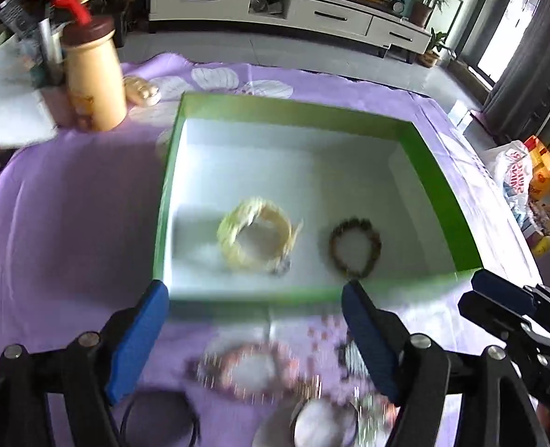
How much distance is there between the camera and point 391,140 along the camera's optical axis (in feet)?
1.11

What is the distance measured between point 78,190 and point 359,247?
0.30 m

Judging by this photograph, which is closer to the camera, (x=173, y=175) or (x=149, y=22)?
(x=173, y=175)

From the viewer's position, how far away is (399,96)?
514 millimetres

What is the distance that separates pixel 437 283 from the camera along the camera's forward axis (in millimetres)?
200

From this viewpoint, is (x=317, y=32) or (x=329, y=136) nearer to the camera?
(x=329, y=136)

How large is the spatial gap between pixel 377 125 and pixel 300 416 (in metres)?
0.31

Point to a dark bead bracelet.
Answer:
(355, 246)

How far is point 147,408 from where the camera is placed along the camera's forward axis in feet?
0.54

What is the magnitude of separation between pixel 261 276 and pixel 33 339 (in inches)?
8.38

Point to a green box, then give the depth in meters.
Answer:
[173, 155], 0.218 meters

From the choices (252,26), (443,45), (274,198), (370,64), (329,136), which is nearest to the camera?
(274,198)

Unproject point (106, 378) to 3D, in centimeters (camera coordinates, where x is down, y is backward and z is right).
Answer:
(4.3, -6.0, -4.5)

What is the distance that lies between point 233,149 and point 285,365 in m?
0.23

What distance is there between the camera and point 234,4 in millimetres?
1314

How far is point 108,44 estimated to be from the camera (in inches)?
9.03

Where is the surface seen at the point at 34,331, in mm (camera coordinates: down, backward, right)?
(96, -164, -199)

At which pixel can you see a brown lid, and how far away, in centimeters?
(89, 30), 19.6 centimeters

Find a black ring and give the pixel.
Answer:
(159,430)

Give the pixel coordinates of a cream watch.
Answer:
(257, 235)

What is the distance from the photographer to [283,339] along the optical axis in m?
0.22

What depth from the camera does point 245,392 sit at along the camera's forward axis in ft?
0.63

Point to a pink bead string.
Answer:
(248, 372)
